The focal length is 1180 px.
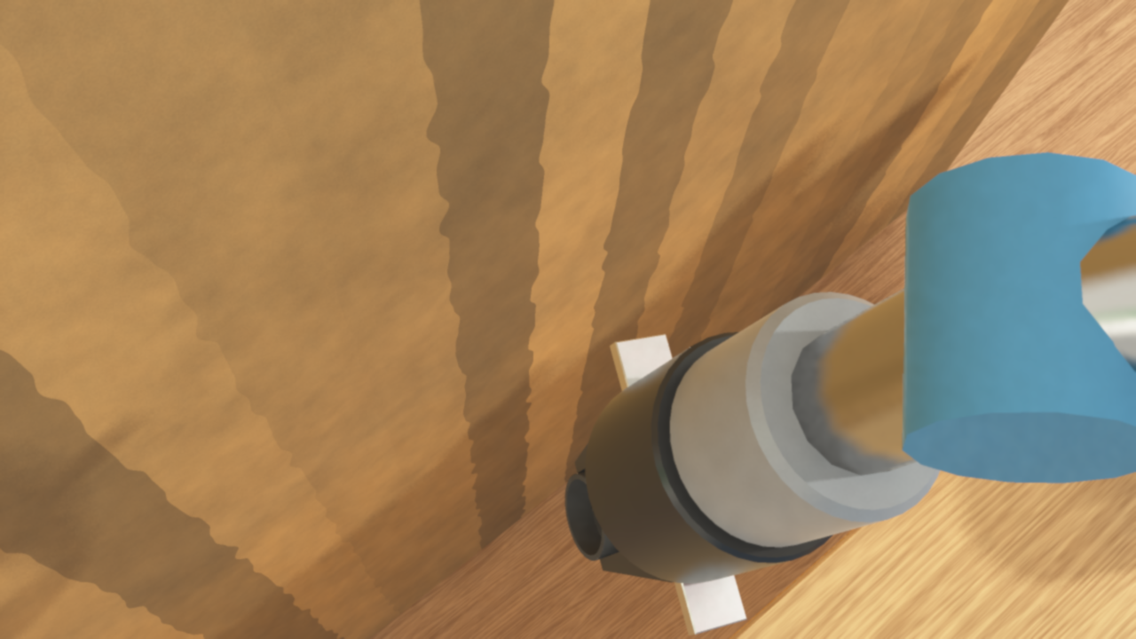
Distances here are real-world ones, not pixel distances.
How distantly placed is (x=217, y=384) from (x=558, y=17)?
21.7 centimetres

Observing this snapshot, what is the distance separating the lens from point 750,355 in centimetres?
33.5

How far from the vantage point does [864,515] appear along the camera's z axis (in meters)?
0.331

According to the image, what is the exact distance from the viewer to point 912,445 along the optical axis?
0.274m

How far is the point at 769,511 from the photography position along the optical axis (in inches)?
13.51

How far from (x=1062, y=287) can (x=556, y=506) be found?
112.5 cm

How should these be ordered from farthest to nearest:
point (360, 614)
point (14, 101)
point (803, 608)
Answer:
point (360, 614)
point (803, 608)
point (14, 101)

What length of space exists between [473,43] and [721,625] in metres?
0.231

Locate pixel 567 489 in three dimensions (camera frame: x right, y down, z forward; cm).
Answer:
(0.0, 7.4, 51.7)

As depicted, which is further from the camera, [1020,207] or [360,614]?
[360,614]

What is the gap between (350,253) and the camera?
19.95 inches

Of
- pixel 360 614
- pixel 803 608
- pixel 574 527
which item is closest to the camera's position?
pixel 574 527

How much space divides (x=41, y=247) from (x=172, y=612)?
1.427 ft

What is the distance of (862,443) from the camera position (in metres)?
0.314

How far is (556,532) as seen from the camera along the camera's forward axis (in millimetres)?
1338

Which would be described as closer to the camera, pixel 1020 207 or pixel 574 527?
pixel 1020 207

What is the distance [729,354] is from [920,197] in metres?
0.086

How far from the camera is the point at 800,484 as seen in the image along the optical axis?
0.326 metres

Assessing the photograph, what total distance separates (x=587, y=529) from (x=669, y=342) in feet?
2.032

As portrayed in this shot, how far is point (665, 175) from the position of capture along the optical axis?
0.718 m

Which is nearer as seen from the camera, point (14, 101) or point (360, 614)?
point (14, 101)

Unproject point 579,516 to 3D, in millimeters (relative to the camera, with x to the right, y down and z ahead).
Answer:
(5, 87, 522)

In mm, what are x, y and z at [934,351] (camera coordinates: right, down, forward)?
(82, 7, 263)
